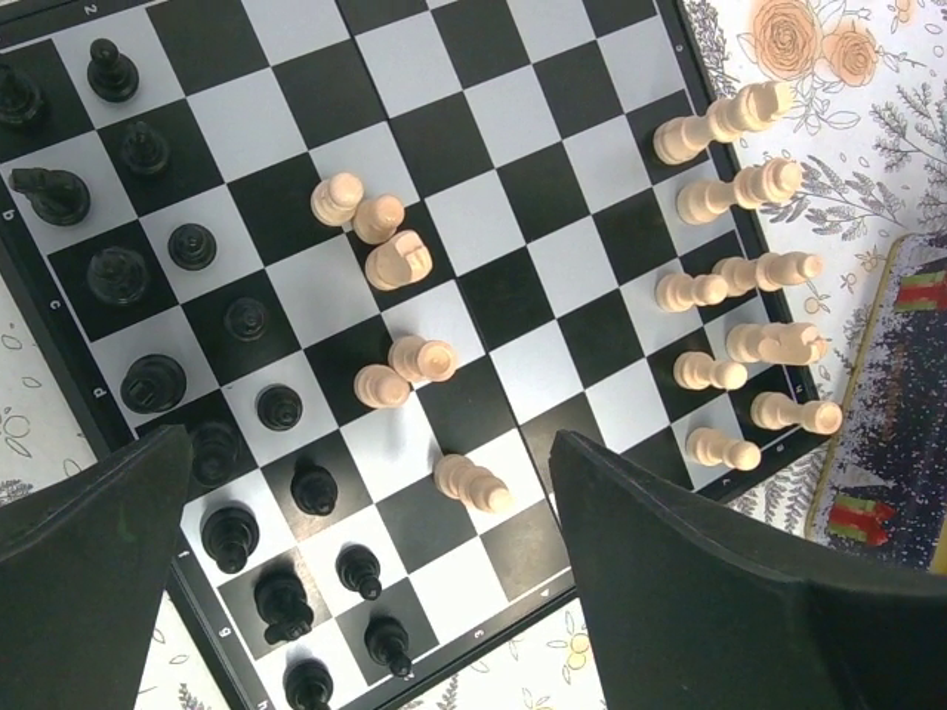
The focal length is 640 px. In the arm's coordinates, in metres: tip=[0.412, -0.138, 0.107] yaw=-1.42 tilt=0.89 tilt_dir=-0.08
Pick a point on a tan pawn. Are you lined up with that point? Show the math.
Tan pawn: at (712, 447)
Where the gripper would land if lowered vertically: (314, 411)
Error right in the image ≈ 0.162 m
Error up in the image ≈ -0.018 m
Image right, in the arm's axes = (cos(yaw), sin(yaw)) = (cos(-1.42), sin(-1.42)) = (0.150, -0.989)
Image up, in the arm's axes = (-sin(yaw), cos(yaw)) = (0.989, 0.150)
Move = error right · image right + error up · image up = 0.162 · (0.150, -0.989) + (-0.018) · (0.989, 0.150) = (0.006, -0.163) m
Target = tip + move = (0.412, -0.138) + (0.006, -0.163) = (0.418, -0.301) m
Length of the move = √(0.006² + (-0.163)²) = 0.163 m
Lined up (within 0.02 m)? 0.163 ≥ 0.02, so no
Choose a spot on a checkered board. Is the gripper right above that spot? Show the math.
Checkered board: at (490, 104)
Where the gripper would land if lowered vertically: (314, 411)
Error right in the image ≈ 0.067 m
Error up in the image ≈ 0.116 m
Image right, in the arm's axes = (cos(yaw), sin(yaw)) = (cos(-1.42), sin(-1.42)) = (0.150, -0.989)
Image up, in the arm's axes = (-sin(yaw), cos(yaw)) = (0.989, 0.150)
Move = error right · image right + error up · image up = 0.067 · (0.150, -0.989) + 0.116 · (0.989, 0.150) = (0.125, -0.049) m
Target = tip + move = (0.412, -0.138) + (0.125, -0.049) = (0.537, -0.187) m
Length of the move = √(0.125² + (-0.049)²) = 0.134 m
Lined up (within 0.02 m)? 0.134 ≥ 0.02, so no
